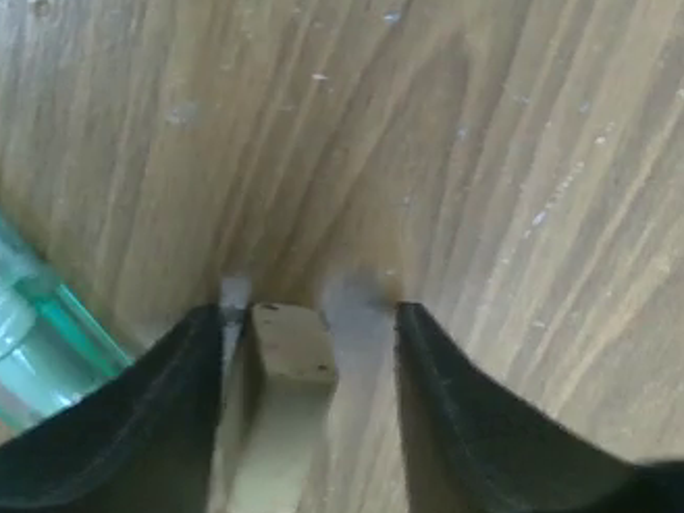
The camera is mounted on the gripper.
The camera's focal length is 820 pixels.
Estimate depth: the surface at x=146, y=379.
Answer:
4.2 in.
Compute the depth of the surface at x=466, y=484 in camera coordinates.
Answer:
2.8 in.
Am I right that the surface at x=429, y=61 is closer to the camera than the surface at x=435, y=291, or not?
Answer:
Yes.
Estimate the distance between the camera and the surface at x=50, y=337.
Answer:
5.5 in.
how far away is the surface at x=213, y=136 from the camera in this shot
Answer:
5.3 in.
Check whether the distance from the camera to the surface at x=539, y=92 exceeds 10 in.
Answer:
No.
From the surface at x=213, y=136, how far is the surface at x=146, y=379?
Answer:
1.8 in.
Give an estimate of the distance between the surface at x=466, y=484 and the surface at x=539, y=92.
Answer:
3.4 in.
